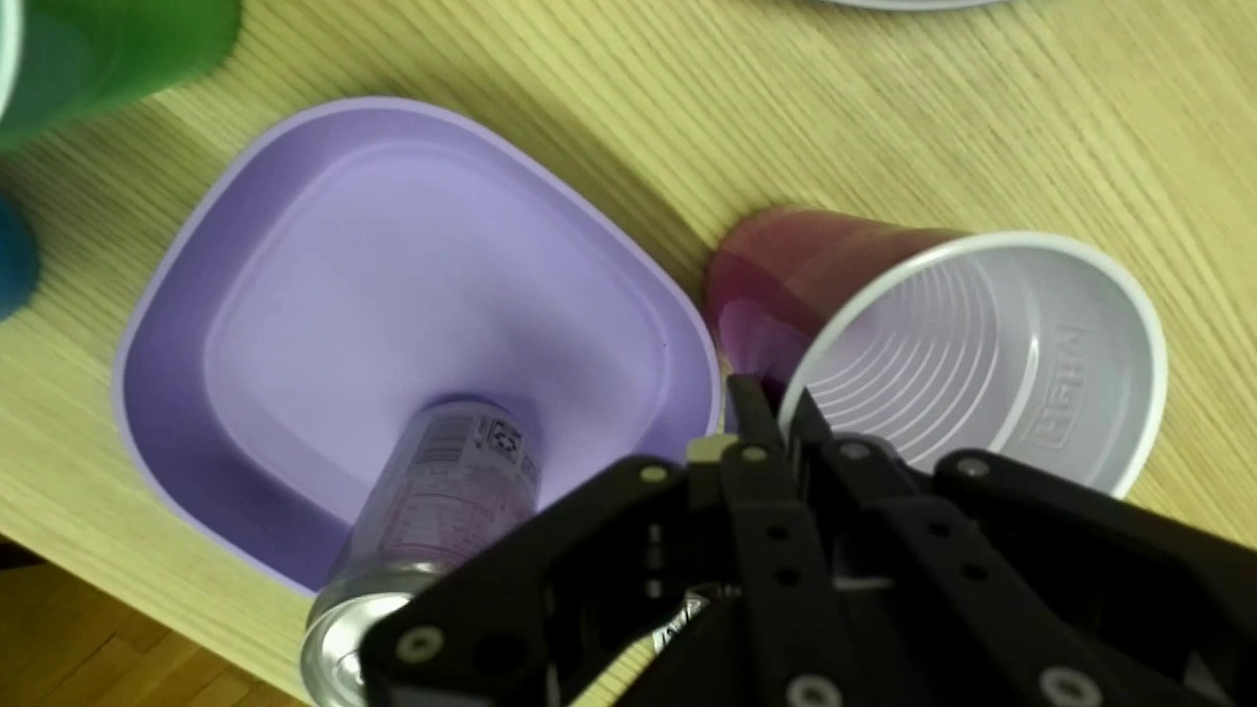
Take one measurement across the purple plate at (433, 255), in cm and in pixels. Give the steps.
True size ≈ 18.0 cm
Edges: (118, 424), (625, 235)
Size in pixels = √((625 - 118)² + (424 - 235)²) = 541 px
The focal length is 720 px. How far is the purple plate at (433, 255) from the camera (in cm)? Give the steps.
Depth = focal length × true size / size in pixels = 720 × 18.0 / 541 = 24.0 cm
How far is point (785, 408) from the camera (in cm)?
14.7
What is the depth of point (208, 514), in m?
0.258
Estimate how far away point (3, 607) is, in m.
1.182
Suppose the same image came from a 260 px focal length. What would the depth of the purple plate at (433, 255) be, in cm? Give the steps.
Depth = focal length × true size / size in pixels = 260 × 18.0 / 541 = 8.7 cm
